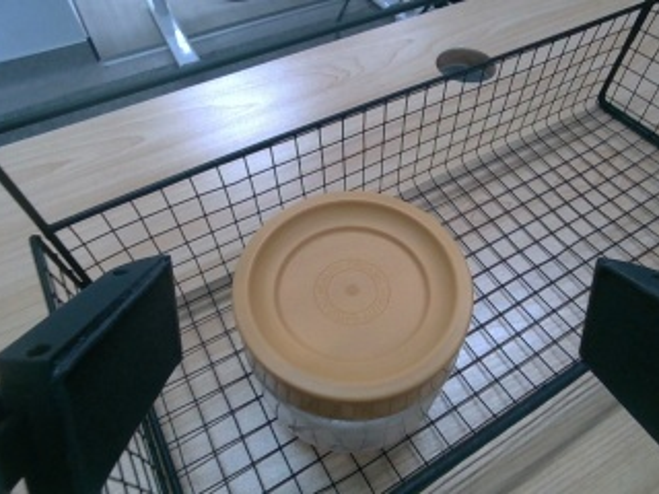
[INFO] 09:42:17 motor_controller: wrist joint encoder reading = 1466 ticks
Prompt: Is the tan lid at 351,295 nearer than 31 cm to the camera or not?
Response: Yep.

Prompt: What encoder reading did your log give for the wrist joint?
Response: The log gave a wrist joint encoder reading of 1466 ticks.

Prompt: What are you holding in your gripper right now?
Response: I'm not holding anything; my gripper is open.

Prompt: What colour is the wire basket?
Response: Black

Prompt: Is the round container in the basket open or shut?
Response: Shut

